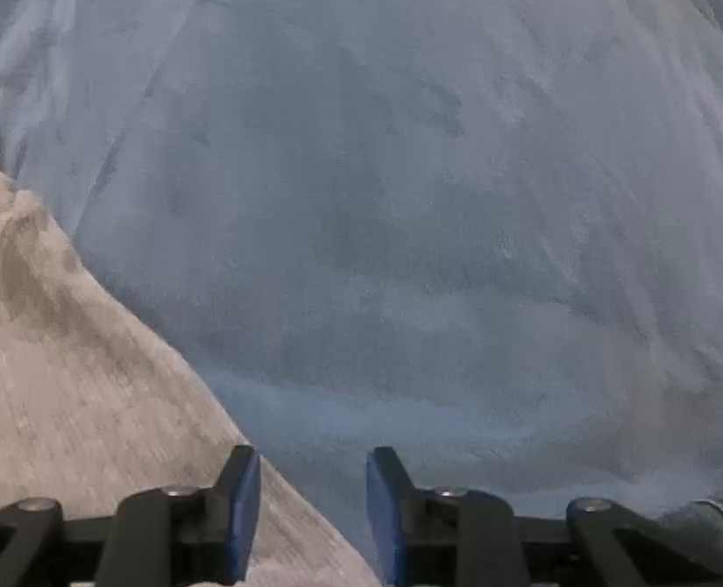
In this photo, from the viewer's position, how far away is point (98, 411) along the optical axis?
0.927ft

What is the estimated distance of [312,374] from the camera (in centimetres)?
31.0

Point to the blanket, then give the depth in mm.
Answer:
(425, 123), 356 mm

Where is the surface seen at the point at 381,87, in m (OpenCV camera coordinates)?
(0.012, -0.119, 0.364)

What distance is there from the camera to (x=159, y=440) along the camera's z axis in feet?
0.906

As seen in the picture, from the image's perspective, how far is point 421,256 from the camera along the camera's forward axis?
0.330 meters

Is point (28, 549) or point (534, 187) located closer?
point (28, 549)

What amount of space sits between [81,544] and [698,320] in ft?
1.191

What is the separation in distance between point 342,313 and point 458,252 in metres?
0.068

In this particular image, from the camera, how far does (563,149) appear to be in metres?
0.361

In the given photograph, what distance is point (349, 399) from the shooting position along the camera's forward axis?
30.8 cm

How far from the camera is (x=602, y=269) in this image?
342mm

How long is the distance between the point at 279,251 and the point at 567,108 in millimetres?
195

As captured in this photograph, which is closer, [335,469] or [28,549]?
[28,549]

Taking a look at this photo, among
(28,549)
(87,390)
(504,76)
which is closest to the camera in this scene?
(28,549)

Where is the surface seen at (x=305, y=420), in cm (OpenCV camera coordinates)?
(-2.6, 5.9, 30.1)

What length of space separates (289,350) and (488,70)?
0.206 metres

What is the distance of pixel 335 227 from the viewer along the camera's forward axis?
33.3 centimetres
